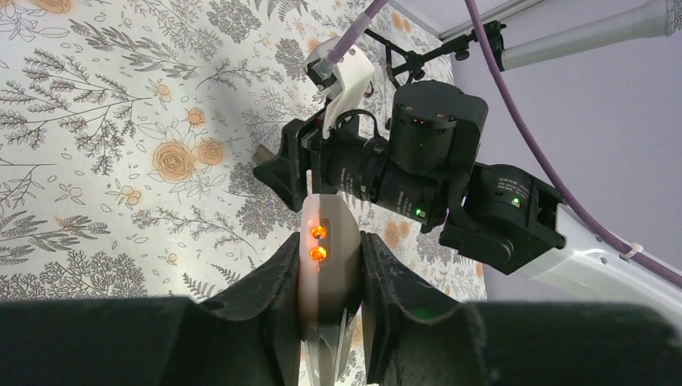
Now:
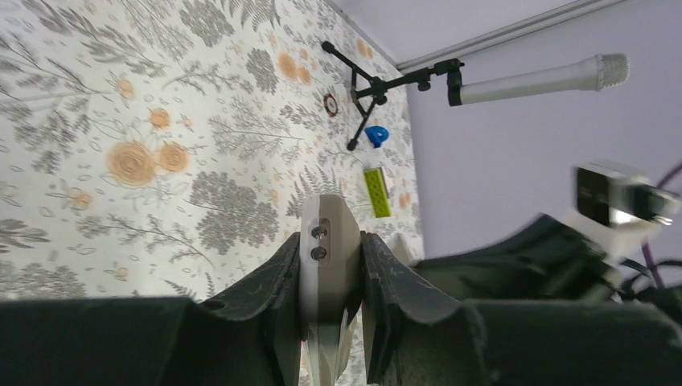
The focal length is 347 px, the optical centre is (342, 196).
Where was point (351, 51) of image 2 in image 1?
[385, 27]
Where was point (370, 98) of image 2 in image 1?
[407, 74]
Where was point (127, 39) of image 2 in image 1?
[161, 47]
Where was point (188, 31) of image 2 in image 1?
[216, 31]
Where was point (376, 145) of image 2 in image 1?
hidden
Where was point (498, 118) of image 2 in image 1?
[554, 80]
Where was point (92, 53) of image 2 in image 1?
[132, 64]
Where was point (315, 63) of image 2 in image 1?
hidden
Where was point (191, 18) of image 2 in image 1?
[218, 18]
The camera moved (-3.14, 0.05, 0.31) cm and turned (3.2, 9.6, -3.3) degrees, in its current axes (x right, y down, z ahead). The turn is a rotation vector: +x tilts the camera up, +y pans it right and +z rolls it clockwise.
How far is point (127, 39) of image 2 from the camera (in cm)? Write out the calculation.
In image 1: (161, 47)
Lens distortion: small
Corrected for the turn = (161, 47) rotated by (-3.2, -9.6, 3.3) degrees = (95, 42)
Disparity in x = 95 - 127 = -32 px
Pixels from centre = 95 - 342 = -247 px
Depth = (focal length · move right - pixels from centre · move ahead) / disparity = (347 · (-3.14) - (-247) · 0.31) / (-32) = (-1089.58 - (-76.57)) / (-32) = -1013.01 / (-32) = 31.7 cm
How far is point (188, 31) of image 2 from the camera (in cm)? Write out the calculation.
In image 1: (216, 31)
Lens distortion: small
Corrected for the turn = (216, 31) rotated by (-3.2, -9.6, 3.3) degrees = (160, 34)
Disparity in x = 160 - 188 = -28 px
Pixels from centre = 160 - 342 = -182 px
Depth = (focal length · move right - pixels from centre · move ahead) / disparity = (347 · (-3.14) - (-182) · 0.31) / (-28) = (-1089.58 - (-56.42)) / (-28) = -1033.16 / (-28) = 36.9 cm
